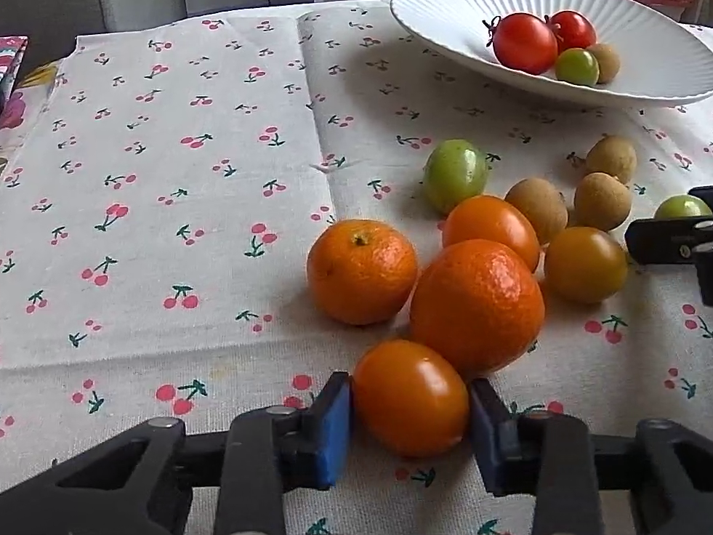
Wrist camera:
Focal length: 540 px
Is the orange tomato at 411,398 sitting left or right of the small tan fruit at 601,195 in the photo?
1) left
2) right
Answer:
1
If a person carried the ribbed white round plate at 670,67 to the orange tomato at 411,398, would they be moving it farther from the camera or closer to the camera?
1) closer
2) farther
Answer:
1
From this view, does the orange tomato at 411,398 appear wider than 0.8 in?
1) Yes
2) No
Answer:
1
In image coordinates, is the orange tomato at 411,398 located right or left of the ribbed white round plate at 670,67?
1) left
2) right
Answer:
1
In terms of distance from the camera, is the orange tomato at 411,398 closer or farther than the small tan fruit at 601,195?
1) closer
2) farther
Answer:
1
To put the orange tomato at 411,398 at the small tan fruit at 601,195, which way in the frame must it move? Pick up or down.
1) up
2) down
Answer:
1
